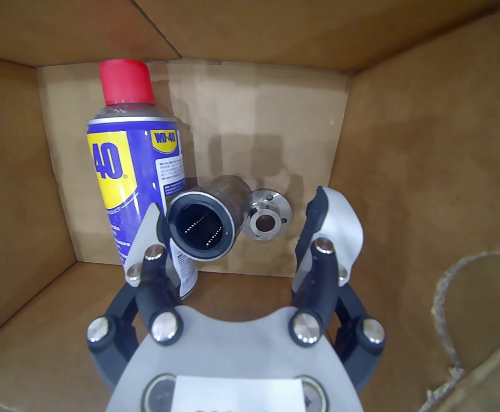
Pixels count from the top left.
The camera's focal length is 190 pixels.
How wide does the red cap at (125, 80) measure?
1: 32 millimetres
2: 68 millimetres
1
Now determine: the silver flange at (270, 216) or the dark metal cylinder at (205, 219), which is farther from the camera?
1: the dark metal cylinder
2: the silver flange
2
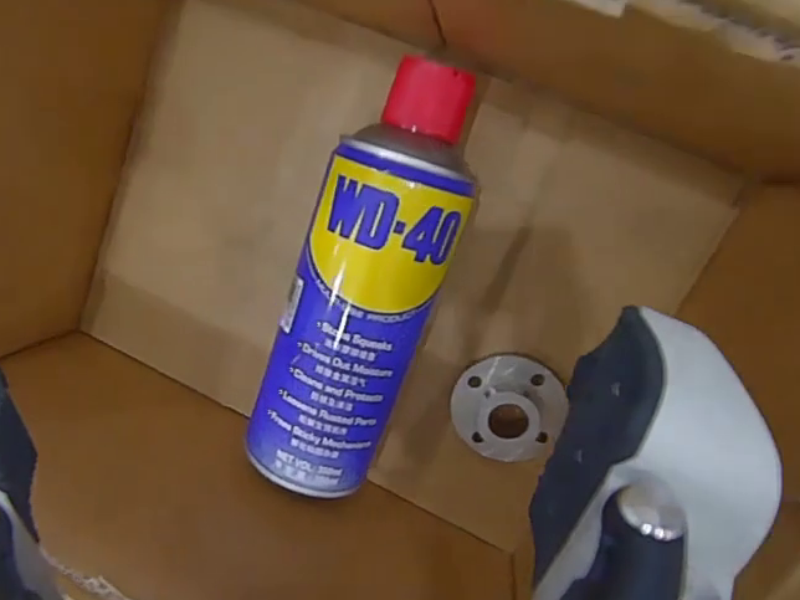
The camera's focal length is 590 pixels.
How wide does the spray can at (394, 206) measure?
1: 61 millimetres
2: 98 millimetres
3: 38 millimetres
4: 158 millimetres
1
